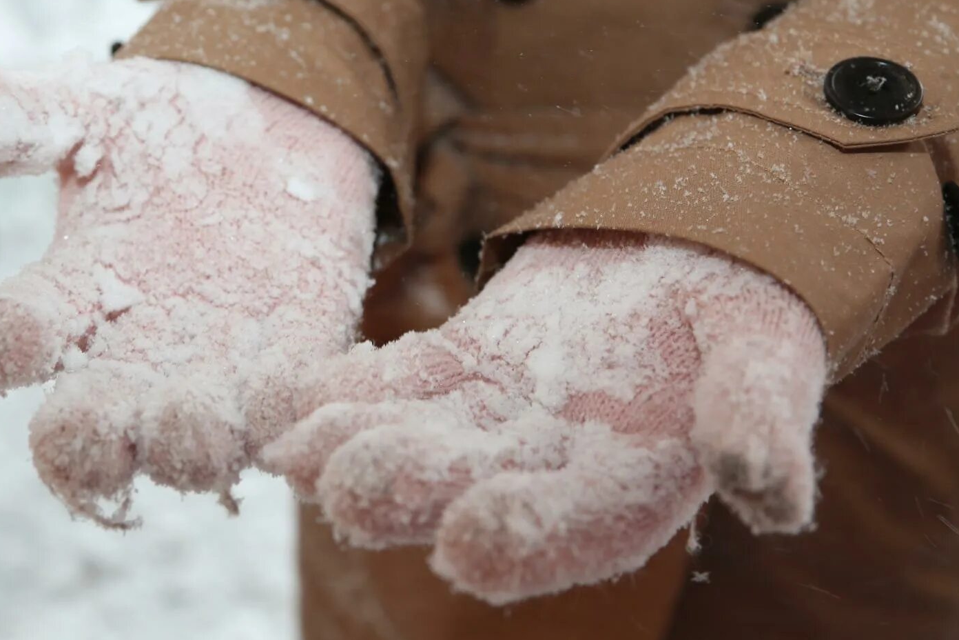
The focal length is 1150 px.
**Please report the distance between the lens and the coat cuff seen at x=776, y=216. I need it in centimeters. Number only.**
32.7

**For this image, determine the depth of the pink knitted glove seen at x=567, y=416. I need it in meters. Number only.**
0.317

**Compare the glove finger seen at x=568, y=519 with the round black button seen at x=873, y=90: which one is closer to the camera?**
glove finger

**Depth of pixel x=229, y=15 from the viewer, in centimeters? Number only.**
43.4

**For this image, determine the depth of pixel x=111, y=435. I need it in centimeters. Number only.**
32.1

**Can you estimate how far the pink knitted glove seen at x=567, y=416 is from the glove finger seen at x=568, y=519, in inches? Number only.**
1.7

